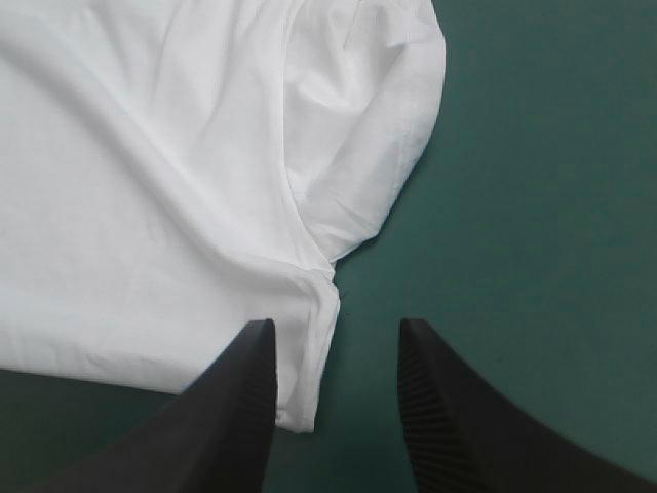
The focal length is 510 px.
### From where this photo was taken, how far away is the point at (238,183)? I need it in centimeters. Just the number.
31

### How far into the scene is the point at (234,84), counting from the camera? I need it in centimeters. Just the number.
34

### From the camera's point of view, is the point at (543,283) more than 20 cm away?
Yep.

